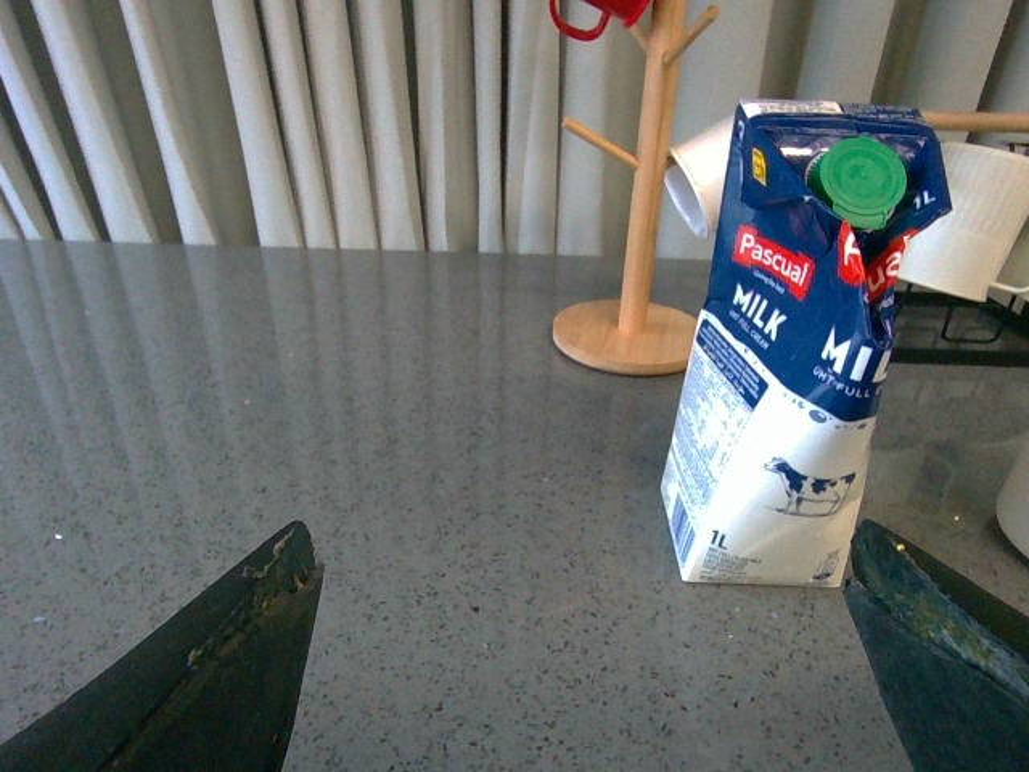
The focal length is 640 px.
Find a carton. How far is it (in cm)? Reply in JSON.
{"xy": [762, 483], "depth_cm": 25.2}
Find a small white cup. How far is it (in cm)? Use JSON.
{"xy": [955, 258], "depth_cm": 44.8}
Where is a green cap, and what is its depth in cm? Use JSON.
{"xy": [859, 177], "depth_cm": 21.7}
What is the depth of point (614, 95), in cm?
64.4
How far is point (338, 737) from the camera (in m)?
0.228
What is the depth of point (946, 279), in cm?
45.4
